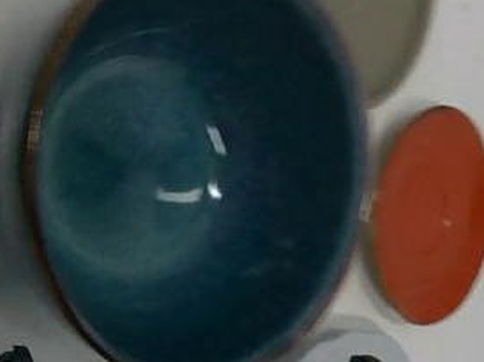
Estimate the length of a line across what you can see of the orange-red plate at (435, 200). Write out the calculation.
Physical span ≈ 12.0 cm
Edges: (433, 108), (433, 322)
Span in pixels = 322 − 108 = 214 px
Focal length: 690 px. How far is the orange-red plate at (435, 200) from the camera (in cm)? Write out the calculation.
Distance = focal length × physical span ÷ span in pixels = 690 × 12.0 ÷ 214 = 38.7 cm
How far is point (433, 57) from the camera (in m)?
0.386
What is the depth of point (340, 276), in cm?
26.0
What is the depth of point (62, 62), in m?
0.178
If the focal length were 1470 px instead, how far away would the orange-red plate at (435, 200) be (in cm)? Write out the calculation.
Distance = focal length × physical span ÷ span in pixels = 1470 × 12.0 ÷ 214 = 82.4 cm
